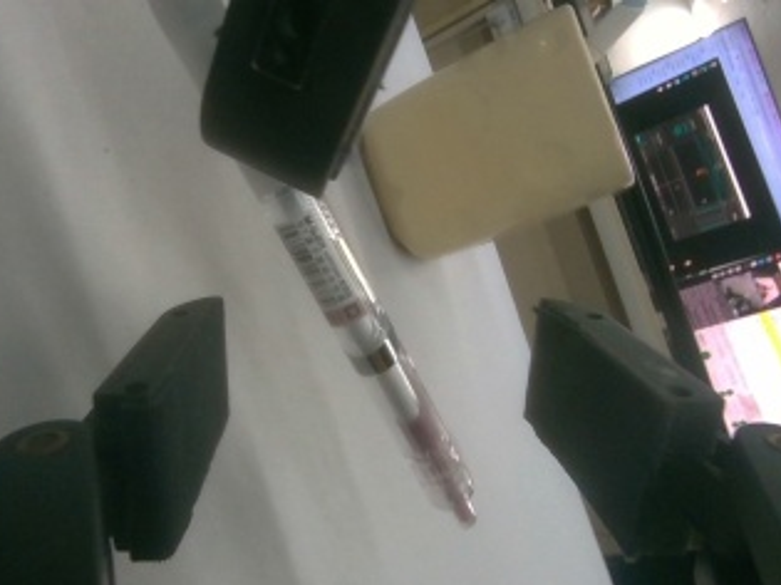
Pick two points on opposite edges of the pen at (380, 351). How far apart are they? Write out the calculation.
Physical span ≈ 1.1 cm
Edge pixels: (354, 366), (398, 342)
Apparent span = √((398 − 354)² + (366 − 342)²) = 50 px
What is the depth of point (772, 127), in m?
2.43
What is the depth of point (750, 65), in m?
2.41
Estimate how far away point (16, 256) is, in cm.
11.0
